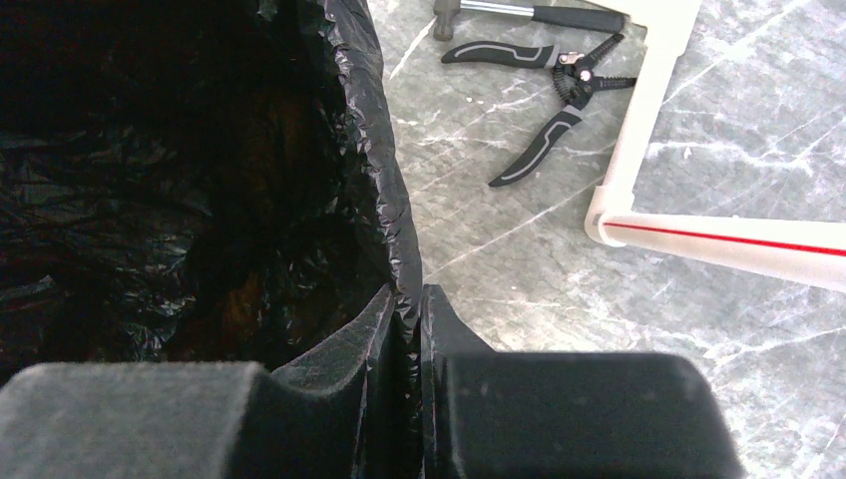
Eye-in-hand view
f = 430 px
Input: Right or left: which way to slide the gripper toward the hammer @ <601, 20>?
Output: The hammer @ <601, 20>? right.
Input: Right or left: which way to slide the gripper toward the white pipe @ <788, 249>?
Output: The white pipe @ <788, 249>? right.
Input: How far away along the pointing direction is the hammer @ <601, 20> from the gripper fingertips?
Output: 31.0 centimetres forward.
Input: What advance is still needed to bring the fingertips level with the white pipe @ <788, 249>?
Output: Approximately 2.4 centimetres.
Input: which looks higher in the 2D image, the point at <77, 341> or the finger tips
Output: The finger tips are higher in the 2D image.
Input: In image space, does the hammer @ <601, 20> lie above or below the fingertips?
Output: The hammer @ <601, 20> appears above the fingertips in the photo.
